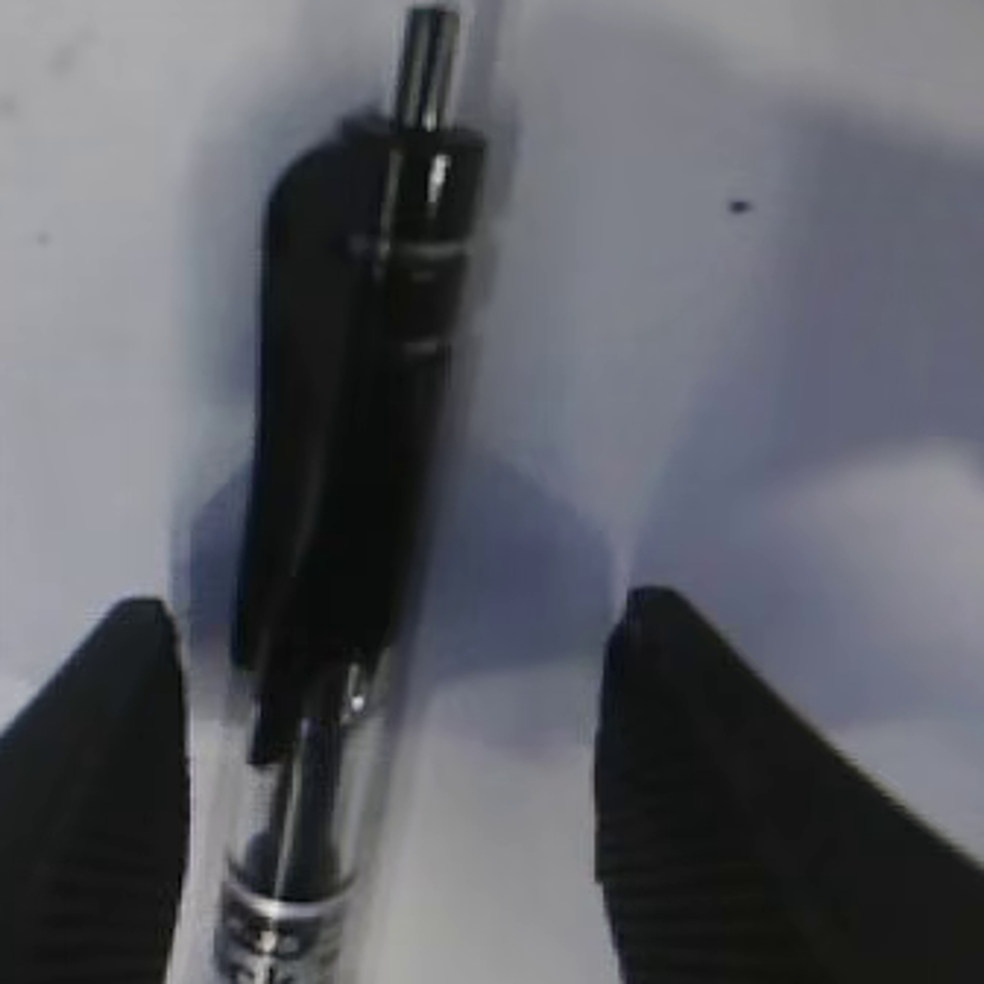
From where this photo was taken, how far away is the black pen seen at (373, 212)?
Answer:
Looking through the camera, the black pen is about 10.5 cm away.
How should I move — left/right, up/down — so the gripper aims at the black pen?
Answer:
In its own frame, the gripper should go toward the black pen by 0.0 cm to the left and 3.8 cm up.
